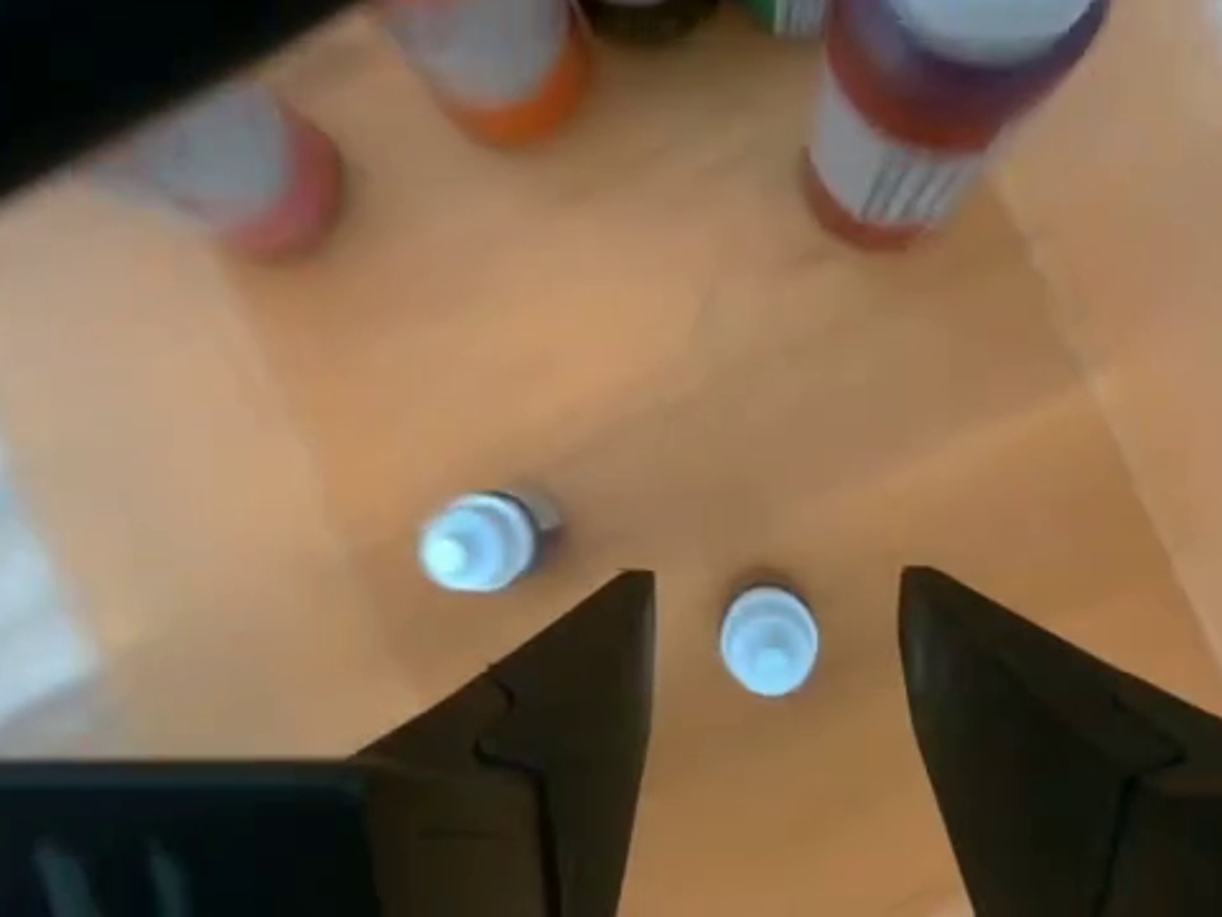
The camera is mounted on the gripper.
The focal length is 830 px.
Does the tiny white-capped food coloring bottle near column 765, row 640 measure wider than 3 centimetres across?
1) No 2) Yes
1) No
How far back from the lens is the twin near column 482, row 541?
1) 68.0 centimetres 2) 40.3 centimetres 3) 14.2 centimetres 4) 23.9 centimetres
3) 14.2 centimetres
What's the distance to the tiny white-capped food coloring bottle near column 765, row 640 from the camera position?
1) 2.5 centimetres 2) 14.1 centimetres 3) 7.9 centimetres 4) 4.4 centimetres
2) 14.1 centimetres
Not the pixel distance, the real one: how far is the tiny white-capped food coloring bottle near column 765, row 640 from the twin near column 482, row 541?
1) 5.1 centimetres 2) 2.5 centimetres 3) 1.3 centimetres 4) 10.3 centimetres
1) 5.1 centimetres
